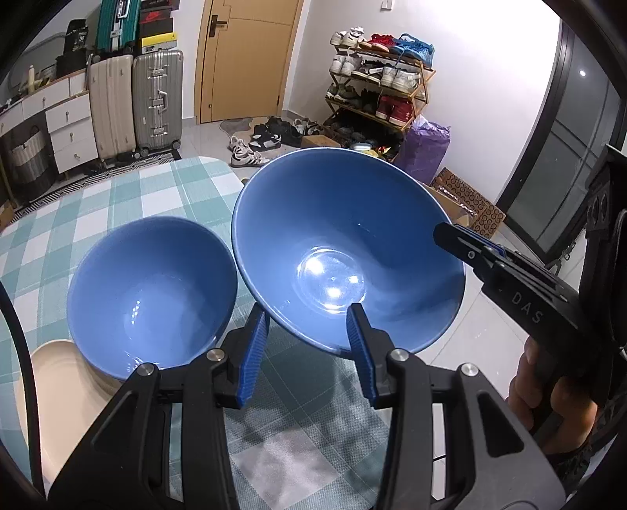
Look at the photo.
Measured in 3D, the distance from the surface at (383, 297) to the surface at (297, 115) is 3.02 m.
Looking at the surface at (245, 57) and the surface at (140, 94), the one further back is the surface at (245, 57).
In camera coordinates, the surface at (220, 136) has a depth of 2.10 m.
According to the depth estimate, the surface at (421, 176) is 1.53 m from the camera.
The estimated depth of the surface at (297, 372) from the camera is 0.28 m.
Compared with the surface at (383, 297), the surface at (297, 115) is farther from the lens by 2.51 m.
